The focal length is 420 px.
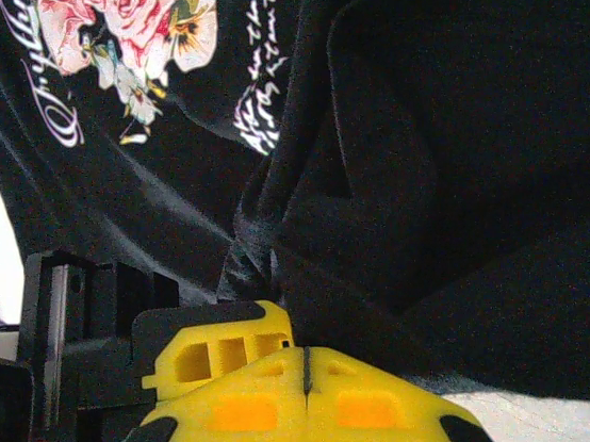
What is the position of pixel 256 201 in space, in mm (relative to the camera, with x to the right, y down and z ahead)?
(-16, -8, 175)

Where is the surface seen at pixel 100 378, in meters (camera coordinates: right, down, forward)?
(-0.056, 0.045, 0.121)

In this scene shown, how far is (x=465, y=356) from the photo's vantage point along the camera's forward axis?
0.133 m

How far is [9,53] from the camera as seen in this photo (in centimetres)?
32.9

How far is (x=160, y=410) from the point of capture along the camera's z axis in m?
0.066

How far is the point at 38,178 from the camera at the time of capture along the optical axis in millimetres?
365

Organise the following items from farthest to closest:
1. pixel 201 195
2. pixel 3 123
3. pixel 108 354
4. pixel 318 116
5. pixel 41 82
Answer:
pixel 3 123 > pixel 41 82 > pixel 201 195 > pixel 318 116 > pixel 108 354

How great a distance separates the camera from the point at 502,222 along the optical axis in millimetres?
136

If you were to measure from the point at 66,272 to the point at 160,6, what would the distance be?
0.476 ft

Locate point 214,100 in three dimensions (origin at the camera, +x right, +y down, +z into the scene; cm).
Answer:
(-3.8, -5.8, 20.0)

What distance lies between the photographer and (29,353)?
0.126 m

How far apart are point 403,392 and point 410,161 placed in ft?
0.283

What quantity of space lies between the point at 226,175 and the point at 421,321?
120mm

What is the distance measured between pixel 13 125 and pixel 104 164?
0.138 meters

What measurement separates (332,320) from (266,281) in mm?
85

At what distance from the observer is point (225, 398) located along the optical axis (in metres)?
0.071

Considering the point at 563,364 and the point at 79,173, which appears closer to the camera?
the point at 563,364

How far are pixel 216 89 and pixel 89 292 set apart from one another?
107mm

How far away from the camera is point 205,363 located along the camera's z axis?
128mm

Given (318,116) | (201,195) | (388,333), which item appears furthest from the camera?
(201,195)

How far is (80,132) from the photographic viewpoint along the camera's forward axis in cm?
30.0

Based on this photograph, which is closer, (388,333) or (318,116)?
(388,333)
